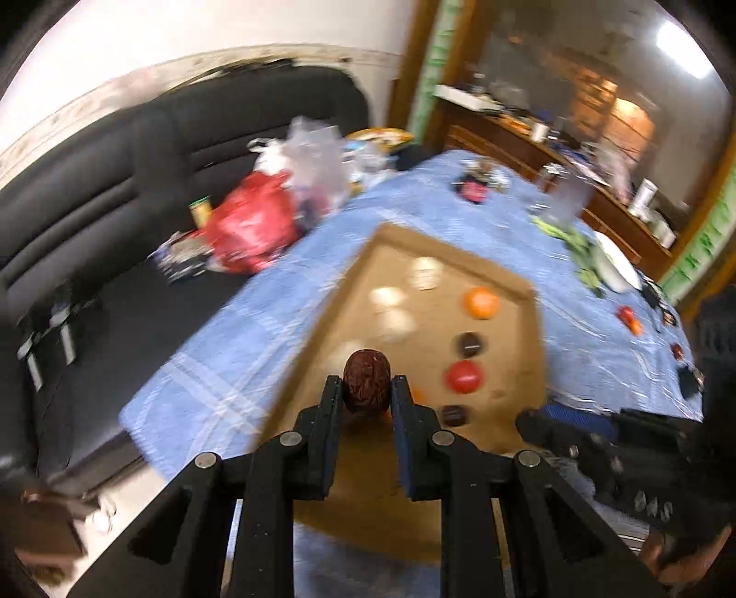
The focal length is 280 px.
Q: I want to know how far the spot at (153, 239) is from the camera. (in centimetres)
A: 68.0 cm
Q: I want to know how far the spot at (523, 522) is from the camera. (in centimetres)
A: 4.7 cm
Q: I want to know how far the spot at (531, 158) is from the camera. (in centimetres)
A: 84.4 cm
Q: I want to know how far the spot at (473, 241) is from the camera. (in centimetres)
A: 38.0 cm
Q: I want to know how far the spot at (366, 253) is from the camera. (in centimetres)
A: 29.5 cm
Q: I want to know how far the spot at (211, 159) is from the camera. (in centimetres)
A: 73.0 cm
